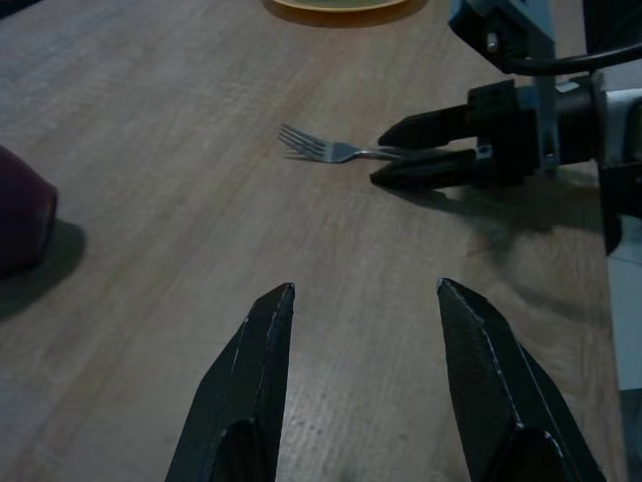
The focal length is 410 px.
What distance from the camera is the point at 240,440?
0.066 metres

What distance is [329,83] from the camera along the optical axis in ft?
1.233

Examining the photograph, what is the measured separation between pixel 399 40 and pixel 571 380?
0.360 metres

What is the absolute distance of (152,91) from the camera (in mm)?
371

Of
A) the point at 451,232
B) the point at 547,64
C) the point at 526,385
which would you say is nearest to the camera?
the point at 526,385

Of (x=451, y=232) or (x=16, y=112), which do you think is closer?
(x=451, y=232)

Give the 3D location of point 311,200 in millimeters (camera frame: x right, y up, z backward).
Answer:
(-10, 27, -283)

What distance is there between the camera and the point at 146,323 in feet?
0.741

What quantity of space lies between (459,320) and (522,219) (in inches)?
8.46

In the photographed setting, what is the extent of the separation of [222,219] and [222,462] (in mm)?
221

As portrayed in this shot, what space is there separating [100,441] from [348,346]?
0.417ft

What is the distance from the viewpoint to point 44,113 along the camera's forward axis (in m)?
0.354

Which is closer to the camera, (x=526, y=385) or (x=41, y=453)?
(x=526, y=385)

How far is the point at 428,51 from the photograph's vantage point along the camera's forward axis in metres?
0.413

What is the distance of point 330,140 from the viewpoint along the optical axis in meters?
0.324

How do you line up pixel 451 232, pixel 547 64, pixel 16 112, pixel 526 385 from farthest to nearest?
pixel 16 112 → pixel 451 232 → pixel 547 64 → pixel 526 385

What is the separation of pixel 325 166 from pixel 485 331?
239 mm

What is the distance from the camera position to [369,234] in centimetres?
26.7

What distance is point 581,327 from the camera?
226 millimetres

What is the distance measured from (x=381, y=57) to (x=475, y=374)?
388 mm

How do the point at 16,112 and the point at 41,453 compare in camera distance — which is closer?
the point at 41,453

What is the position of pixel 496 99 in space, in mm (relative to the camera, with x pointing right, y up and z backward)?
(103, 84, -247)

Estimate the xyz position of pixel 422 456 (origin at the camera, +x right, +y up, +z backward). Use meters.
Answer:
(0.045, -0.101, -0.190)
